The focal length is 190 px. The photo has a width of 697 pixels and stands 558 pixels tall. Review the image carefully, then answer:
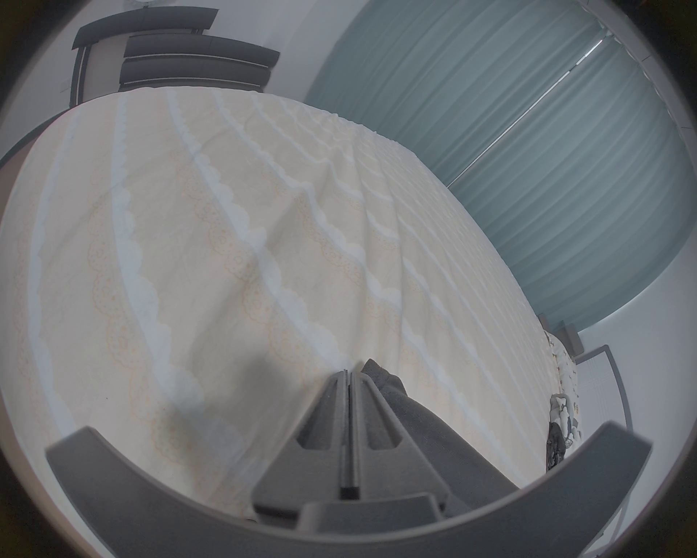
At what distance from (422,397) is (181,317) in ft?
0.565

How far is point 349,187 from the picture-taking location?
225mm

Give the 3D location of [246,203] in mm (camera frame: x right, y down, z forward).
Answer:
(-78, -58, 127)

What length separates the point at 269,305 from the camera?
10.5 cm

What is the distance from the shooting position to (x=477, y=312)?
278 mm

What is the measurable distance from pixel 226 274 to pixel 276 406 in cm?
7.7

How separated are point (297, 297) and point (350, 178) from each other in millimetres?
198

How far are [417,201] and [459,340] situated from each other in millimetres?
306

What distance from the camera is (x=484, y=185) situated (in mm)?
1058

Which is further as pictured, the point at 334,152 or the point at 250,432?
the point at 334,152

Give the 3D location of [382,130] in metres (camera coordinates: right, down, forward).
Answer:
(0.274, -1.190, 1.256)

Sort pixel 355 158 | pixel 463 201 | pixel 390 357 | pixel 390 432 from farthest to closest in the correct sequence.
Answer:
pixel 463 201 → pixel 355 158 → pixel 390 357 → pixel 390 432

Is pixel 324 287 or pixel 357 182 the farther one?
pixel 357 182

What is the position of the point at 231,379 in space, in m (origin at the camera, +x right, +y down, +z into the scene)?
(-0.056, 0.048, 0.075)

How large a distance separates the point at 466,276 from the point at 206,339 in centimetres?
38.9

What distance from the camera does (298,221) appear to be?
0.149m

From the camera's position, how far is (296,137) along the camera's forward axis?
0.239 m

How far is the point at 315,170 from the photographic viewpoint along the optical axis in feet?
0.661

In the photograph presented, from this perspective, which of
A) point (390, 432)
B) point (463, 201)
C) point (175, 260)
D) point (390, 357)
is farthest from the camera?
point (463, 201)

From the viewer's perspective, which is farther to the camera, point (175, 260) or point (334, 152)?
point (334, 152)

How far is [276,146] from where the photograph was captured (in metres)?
0.198

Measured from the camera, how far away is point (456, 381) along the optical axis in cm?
16.6

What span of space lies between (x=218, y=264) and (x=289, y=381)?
77 millimetres
